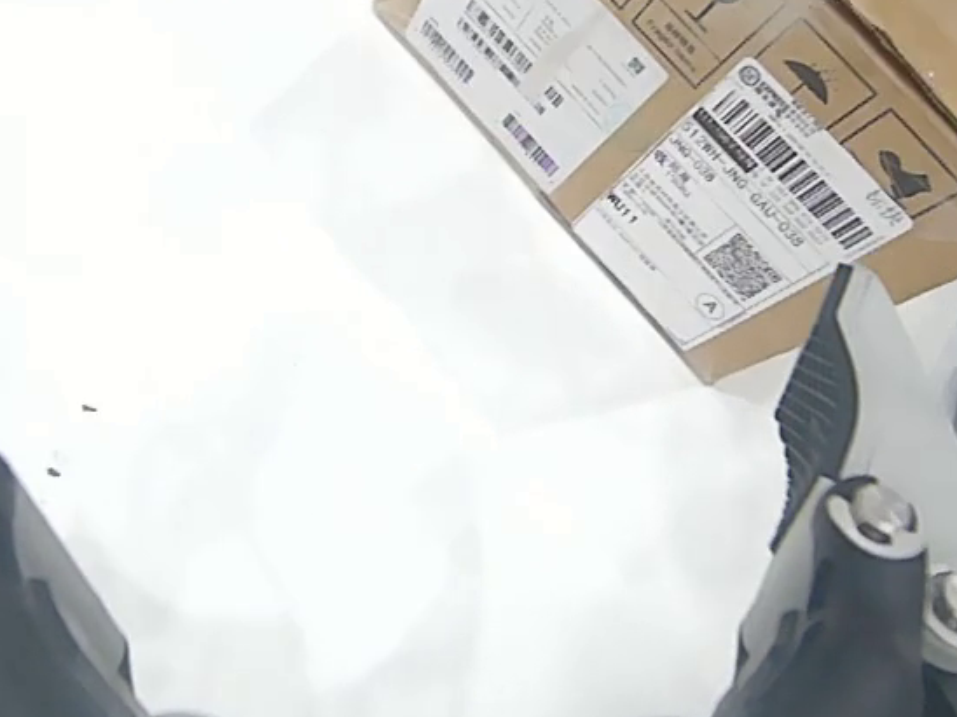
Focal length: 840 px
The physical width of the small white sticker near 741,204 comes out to 7.4cm.
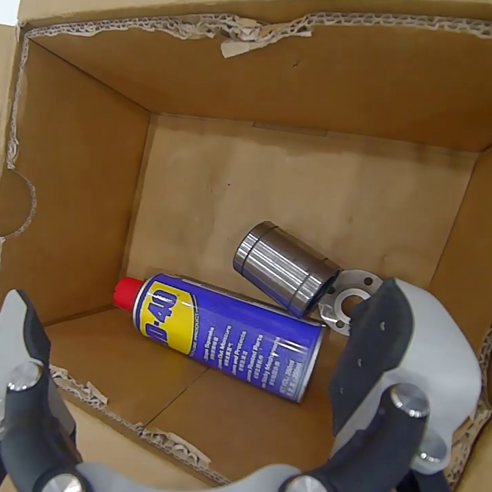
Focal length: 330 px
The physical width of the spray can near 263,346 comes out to 6.2cm.
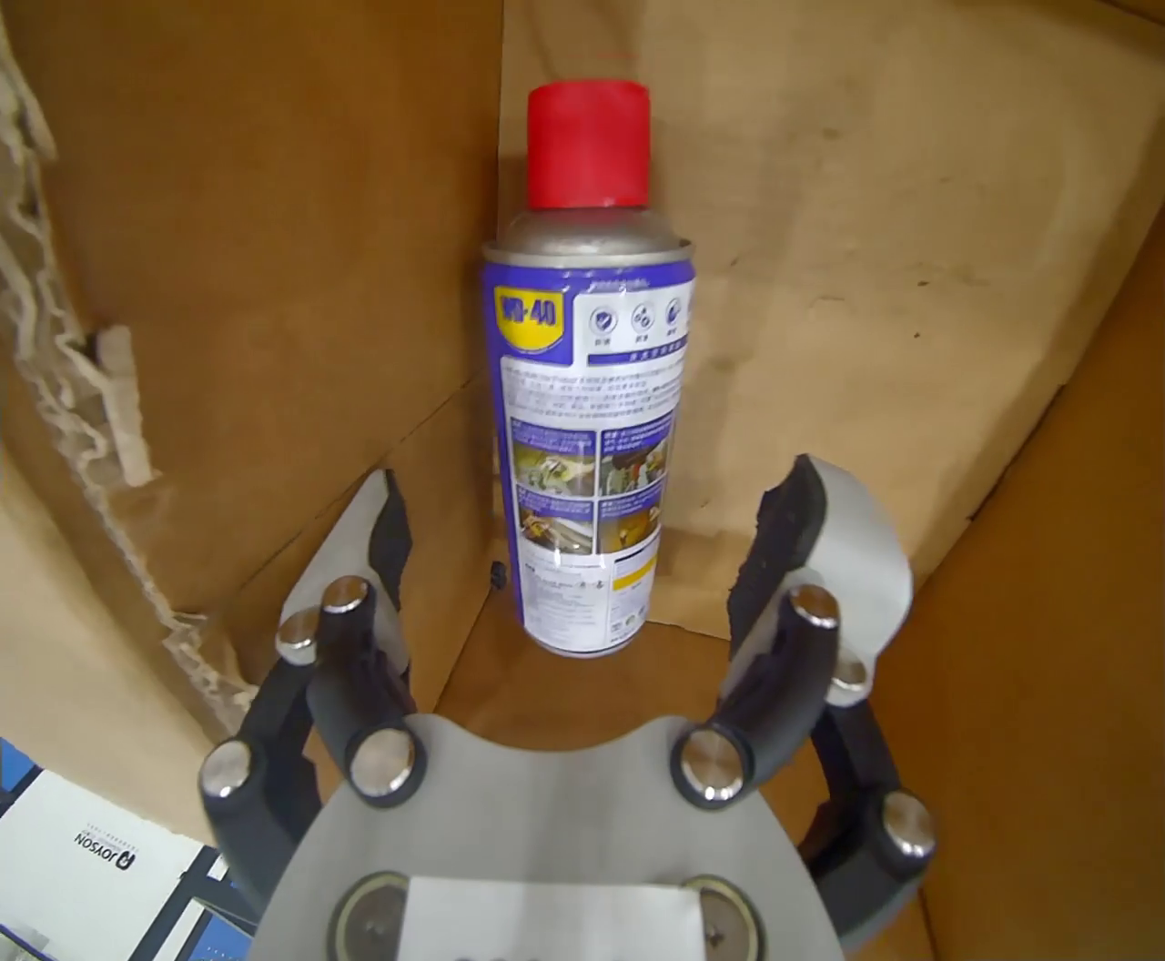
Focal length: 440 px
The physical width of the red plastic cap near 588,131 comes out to 3.4cm.
